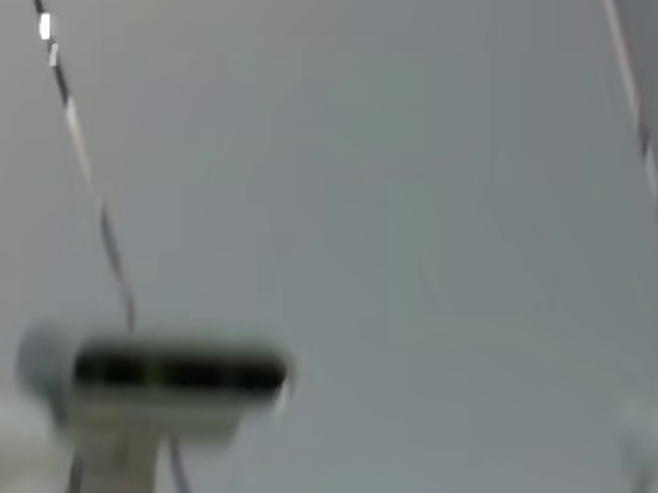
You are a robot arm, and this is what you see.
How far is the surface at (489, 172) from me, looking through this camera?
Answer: 90.9 cm.
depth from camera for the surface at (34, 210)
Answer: 84.5 cm.
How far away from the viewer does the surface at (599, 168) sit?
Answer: 92.7 cm.
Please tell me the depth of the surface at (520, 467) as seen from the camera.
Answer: 91.6 cm.
